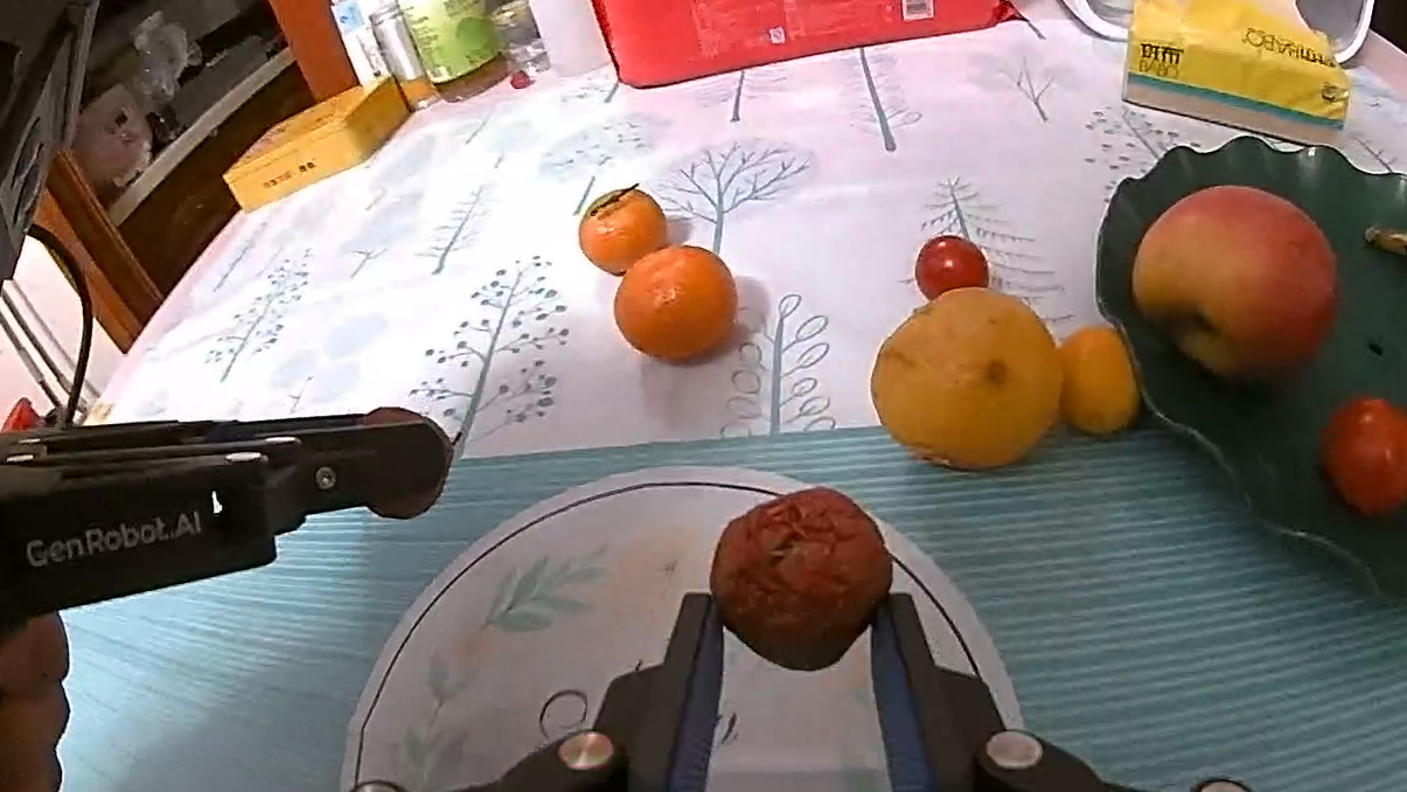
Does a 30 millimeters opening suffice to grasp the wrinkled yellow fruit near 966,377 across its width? No.
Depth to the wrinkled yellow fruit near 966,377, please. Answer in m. 0.184 meters.
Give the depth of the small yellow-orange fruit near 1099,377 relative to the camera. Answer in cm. 19.8 centimeters.
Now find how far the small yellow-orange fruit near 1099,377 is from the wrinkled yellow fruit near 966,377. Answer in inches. 1.9 inches.
